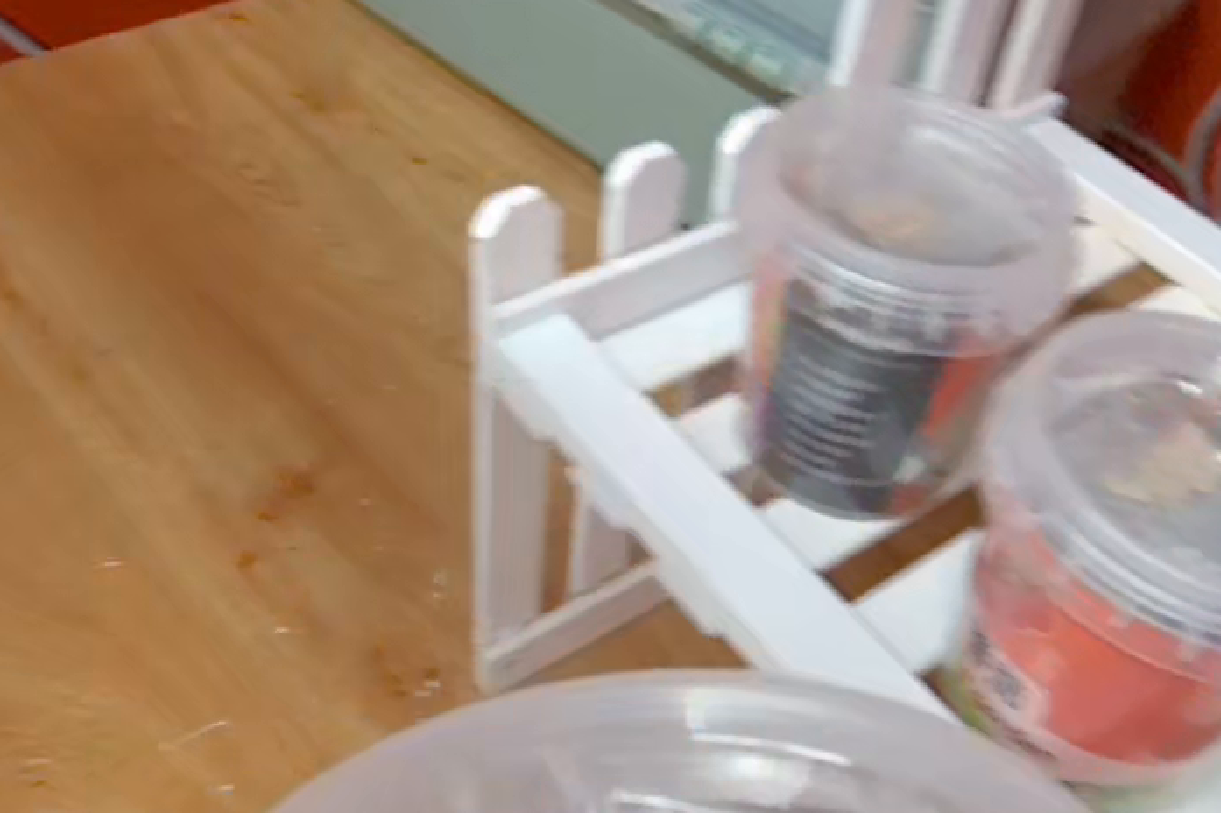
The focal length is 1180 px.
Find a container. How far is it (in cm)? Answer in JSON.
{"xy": [903, 204], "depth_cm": 24.4}
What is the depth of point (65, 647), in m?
0.38
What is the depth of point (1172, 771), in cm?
21.0
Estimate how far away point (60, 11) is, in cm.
67.0
